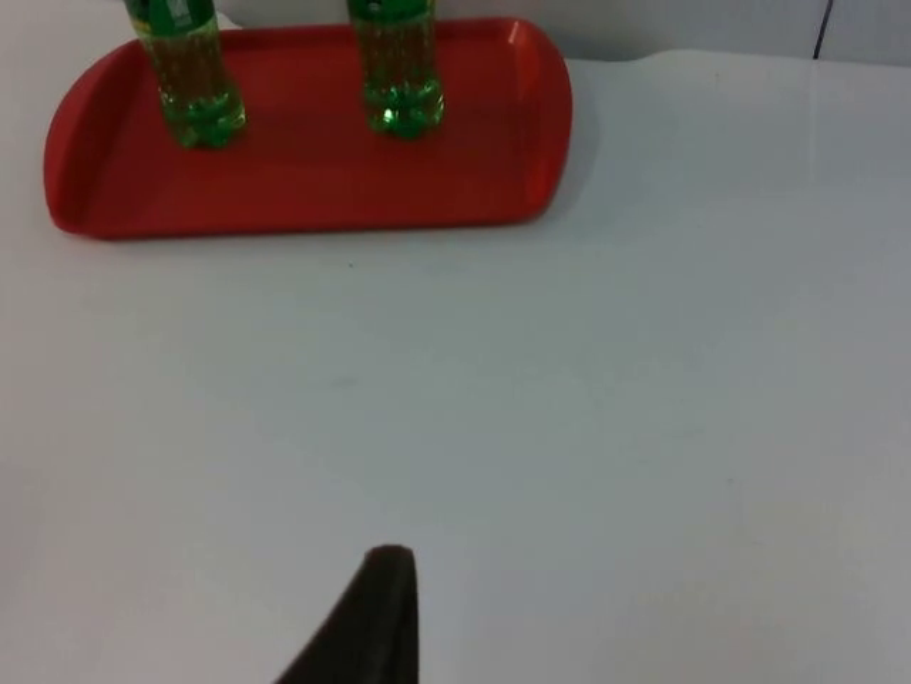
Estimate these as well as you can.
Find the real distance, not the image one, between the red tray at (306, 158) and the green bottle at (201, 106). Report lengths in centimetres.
Straight line: 8.4 centimetres.

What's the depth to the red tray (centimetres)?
Somewhere near 65.4 centimetres.

